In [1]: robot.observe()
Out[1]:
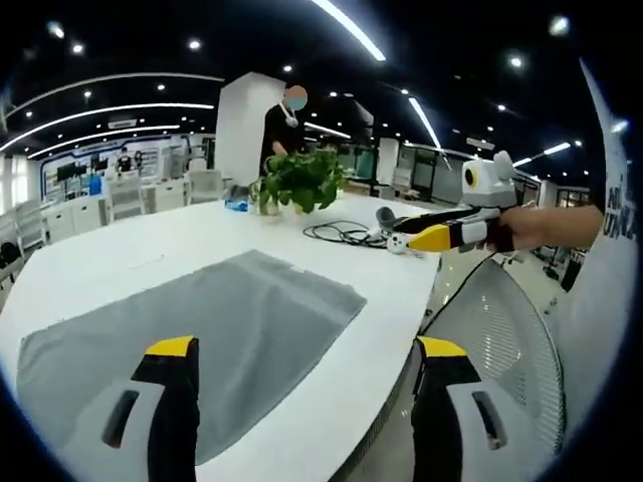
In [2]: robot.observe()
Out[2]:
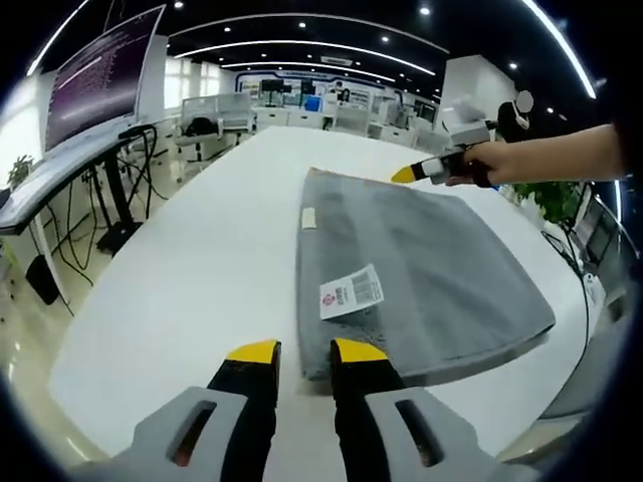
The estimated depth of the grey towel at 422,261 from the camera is 22 centimetres.
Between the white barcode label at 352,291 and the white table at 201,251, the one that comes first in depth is the white barcode label.
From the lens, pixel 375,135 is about 247 centimetres away.
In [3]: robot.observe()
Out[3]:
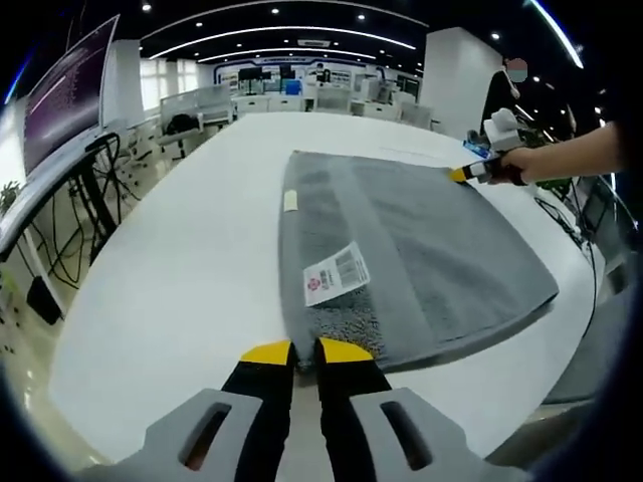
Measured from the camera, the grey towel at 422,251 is 18 centimetres away.
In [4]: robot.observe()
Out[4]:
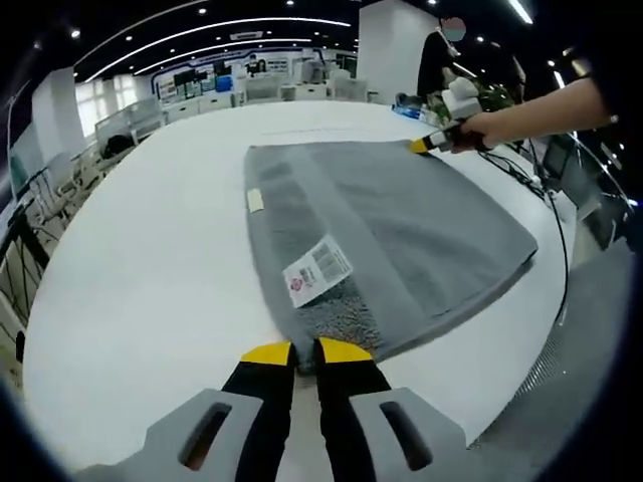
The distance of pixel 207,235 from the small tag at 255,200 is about 7 centimetres.
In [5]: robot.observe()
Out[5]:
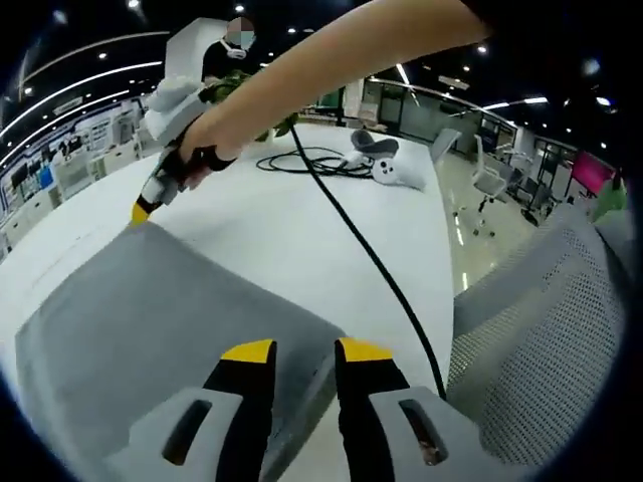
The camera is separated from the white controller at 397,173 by 44 centimetres.
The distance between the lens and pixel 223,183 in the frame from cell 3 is 28 centimetres.
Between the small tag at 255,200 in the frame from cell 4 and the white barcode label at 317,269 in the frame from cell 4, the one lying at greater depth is the small tag.
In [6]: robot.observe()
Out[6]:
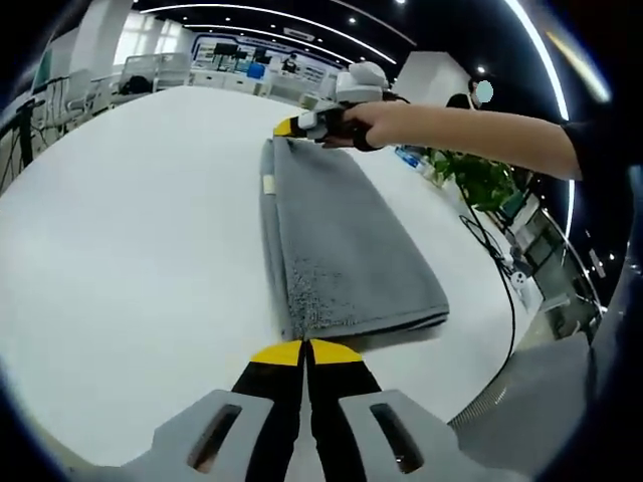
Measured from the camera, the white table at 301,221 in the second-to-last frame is 31 centimetres away.
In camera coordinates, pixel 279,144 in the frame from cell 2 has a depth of 59 centimetres.
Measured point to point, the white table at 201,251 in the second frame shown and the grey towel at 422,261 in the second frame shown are 24 centimetres apart.
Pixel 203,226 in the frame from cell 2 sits 22 centimetres from the camera.
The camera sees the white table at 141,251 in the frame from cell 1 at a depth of 49 centimetres.
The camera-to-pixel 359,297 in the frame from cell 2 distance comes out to 14 centimetres.
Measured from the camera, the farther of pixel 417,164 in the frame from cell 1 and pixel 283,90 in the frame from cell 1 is pixel 417,164 in the frame from cell 1.
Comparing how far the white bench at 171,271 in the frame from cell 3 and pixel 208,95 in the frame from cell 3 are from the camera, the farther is pixel 208,95 in the frame from cell 3.
